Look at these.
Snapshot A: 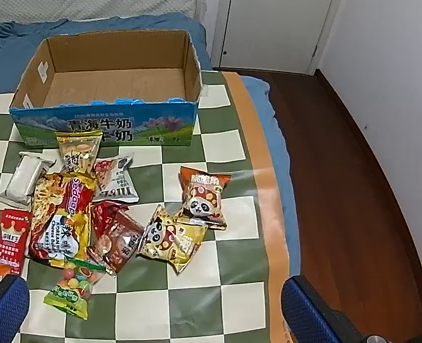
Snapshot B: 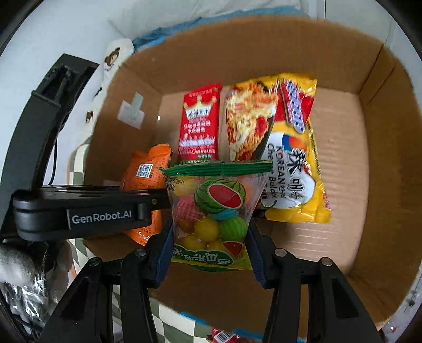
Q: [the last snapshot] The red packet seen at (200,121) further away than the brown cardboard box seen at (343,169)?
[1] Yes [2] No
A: 1
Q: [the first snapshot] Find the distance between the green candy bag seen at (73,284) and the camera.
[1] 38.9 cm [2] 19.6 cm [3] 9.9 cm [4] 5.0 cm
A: 1
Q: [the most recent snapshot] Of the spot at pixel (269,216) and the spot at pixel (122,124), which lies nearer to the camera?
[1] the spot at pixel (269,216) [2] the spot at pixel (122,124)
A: 1
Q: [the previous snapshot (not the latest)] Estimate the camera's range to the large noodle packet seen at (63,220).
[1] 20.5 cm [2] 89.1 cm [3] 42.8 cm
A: 3
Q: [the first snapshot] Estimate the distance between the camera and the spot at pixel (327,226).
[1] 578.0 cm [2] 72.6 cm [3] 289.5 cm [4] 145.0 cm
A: 4
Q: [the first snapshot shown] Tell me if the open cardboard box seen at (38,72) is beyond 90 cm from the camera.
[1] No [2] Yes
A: 1
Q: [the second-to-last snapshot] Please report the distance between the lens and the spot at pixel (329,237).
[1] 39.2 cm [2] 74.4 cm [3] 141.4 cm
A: 3
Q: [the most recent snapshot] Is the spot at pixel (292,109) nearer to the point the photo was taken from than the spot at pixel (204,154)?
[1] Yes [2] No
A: 1
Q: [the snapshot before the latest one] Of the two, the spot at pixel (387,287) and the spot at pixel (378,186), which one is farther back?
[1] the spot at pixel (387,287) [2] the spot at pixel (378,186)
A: 2
